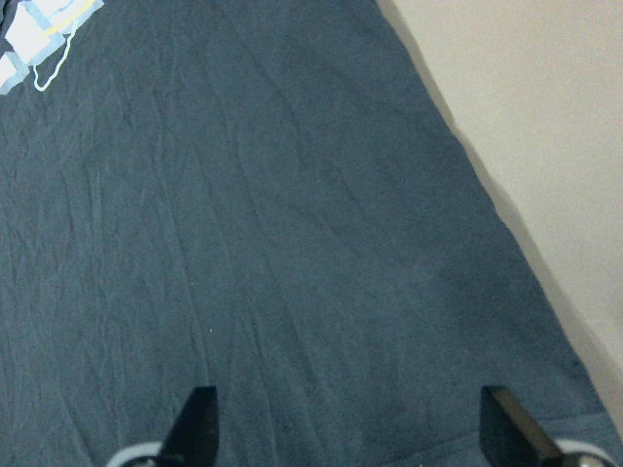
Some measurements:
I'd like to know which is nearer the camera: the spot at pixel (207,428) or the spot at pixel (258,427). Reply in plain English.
Of the spot at pixel (207,428) and the spot at pixel (258,427), the camera is closer to the spot at pixel (207,428).

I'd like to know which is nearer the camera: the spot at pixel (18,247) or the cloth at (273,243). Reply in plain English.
Of the spot at pixel (18,247) and the cloth at (273,243), the camera is closer to the cloth at (273,243).

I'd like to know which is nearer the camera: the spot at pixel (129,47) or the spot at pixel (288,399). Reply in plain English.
Of the spot at pixel (129,47) and the spot at pixel (288,399), the camera is closer to the spot at pixel (288,399).

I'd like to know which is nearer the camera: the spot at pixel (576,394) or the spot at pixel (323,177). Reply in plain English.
Of the spot at pixel (576,394) and the spot at pixel (323,177), the camera is closer to the spot at pixel (576,394).

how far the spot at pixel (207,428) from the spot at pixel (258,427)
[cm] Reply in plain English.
Measured in 3D, the distance from the spot at pixel (207,428) to the spot at pixel (258,427) is 14.7 cm.

